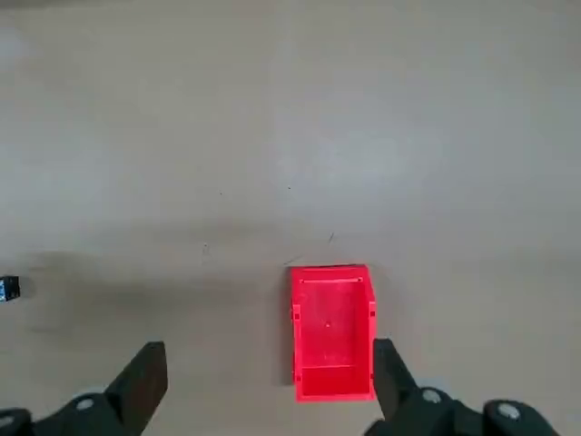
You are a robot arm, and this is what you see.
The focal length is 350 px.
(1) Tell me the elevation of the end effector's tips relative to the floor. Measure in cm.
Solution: The tips are 38.3 centimeters up.
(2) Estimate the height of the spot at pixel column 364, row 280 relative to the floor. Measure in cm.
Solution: It's 4.5 centimeters up.
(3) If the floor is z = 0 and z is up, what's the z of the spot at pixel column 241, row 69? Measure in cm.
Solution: Its height is 0.0 centimeters.
